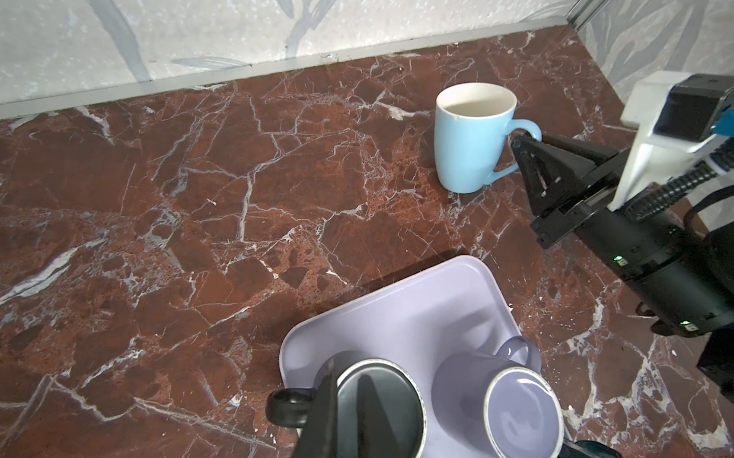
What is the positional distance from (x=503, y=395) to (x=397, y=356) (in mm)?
108

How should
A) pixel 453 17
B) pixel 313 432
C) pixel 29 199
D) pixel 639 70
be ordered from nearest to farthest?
1. pixel 313 432
2. pixel 29 199
3. pixel 453 17
4. pixel 639 70

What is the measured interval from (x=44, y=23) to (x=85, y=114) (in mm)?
86

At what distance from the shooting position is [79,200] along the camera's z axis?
0.297m

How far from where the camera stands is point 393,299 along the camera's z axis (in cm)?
34.6

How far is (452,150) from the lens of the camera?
0.341m

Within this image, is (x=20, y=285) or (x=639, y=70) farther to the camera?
(x=639, y=70)

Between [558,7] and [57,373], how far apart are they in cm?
93.2

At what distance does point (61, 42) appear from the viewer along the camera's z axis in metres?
0.298

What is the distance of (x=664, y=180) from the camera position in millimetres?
232

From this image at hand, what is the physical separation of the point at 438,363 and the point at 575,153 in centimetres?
24.5

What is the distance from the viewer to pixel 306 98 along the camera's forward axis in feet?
1.327

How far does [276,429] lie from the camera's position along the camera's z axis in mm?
283

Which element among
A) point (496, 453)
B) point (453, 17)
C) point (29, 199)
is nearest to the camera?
point (496, 453)

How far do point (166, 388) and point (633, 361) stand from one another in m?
0.555

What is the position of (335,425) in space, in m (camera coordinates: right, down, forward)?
(-0.009, 0.050, 0.078)

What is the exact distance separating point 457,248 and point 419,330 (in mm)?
115

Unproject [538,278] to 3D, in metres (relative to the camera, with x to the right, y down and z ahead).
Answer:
(0.227, 0.061, 0.407)

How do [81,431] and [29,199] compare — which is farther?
[29,199]

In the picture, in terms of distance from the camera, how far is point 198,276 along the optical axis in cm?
30.5

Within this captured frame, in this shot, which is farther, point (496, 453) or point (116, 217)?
point (116, 217)

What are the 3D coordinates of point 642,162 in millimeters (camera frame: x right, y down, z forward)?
(205, -47, 233)

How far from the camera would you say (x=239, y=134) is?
1.195ft
